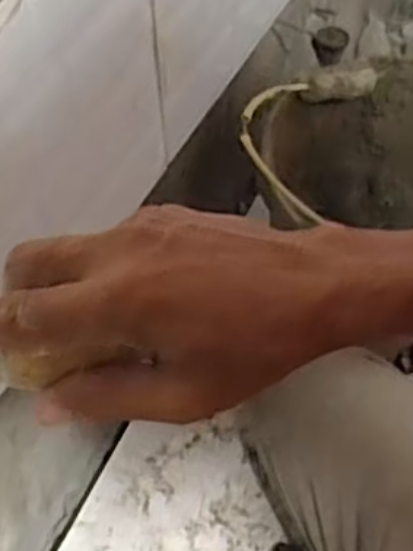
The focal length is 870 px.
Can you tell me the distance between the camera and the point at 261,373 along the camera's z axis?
349 millimetres

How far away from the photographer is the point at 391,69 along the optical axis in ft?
2.878

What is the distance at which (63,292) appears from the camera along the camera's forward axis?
337mm

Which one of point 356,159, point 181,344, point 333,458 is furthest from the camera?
point 356,159

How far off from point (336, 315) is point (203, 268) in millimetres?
58

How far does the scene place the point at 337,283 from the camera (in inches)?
13.64

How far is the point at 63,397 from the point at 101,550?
0.467 meters

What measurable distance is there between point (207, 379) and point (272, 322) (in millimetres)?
35

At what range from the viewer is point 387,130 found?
92.3 centimetres

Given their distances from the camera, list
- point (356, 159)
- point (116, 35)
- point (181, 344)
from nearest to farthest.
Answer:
1. point (181, 344)
2. point (116, 35)
3. point (356, 159)

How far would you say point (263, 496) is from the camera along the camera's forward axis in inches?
32.46

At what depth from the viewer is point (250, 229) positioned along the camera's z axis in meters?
0.368

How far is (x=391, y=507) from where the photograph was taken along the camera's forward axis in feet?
2.037

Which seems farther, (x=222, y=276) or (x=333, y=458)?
(x=333, y=458)

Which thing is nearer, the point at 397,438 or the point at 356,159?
the point at 397,438

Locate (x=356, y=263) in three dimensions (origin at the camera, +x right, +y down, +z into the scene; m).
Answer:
(0.062, -0.005, 0.354)

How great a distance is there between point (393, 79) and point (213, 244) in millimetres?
596

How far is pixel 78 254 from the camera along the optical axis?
348 mm

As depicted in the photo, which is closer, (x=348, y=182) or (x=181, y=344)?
(x=181, y=344)

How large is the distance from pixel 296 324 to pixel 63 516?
58.8 cm

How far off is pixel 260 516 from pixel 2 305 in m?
0.533

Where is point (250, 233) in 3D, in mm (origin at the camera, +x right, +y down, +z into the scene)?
(18, -17, 362)

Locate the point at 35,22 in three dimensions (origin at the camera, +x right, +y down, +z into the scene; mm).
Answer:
(-95, -141, 517)
